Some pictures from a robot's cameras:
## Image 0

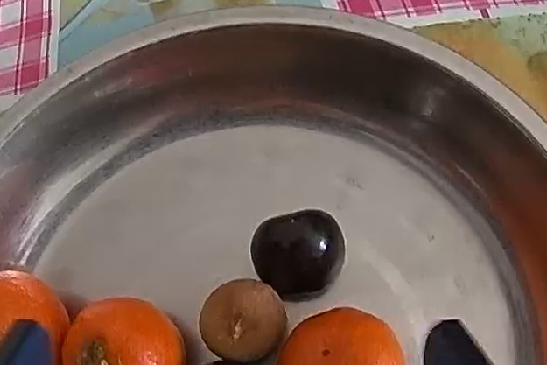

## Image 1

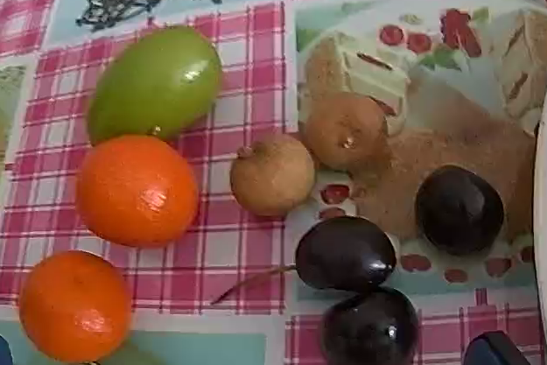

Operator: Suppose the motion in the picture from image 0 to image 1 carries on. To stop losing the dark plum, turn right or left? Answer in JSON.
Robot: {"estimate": "right"}
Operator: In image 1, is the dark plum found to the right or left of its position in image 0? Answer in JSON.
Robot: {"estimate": "right"}
